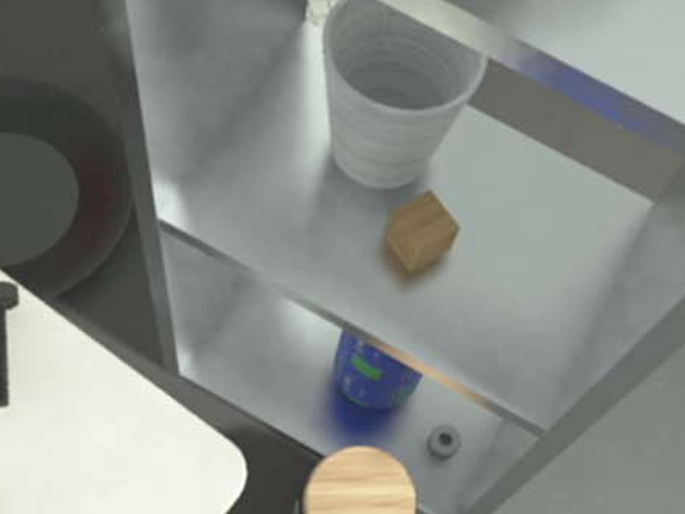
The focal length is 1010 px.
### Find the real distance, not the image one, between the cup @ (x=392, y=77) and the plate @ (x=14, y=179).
42 cm

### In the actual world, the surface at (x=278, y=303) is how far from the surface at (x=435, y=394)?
15 cm

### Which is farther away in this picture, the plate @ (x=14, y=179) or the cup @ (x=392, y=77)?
The plate

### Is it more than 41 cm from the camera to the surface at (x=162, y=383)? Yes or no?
Yes

